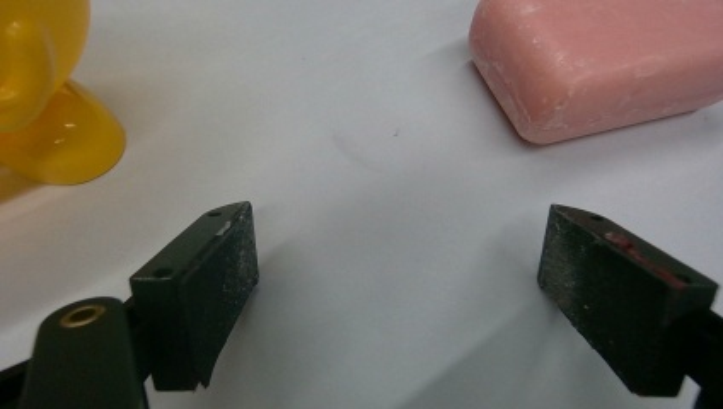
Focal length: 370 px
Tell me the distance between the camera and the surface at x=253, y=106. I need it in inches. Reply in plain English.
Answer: It's roughly 5.1 inches from the lens.
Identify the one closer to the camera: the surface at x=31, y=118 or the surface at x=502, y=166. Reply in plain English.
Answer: It's the surface at x=31, y=118.
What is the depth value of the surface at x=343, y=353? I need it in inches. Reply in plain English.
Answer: I'd estimate 3.6 inches.
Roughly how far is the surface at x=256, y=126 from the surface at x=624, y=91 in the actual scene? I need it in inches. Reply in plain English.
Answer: About 4.4 inches apart.
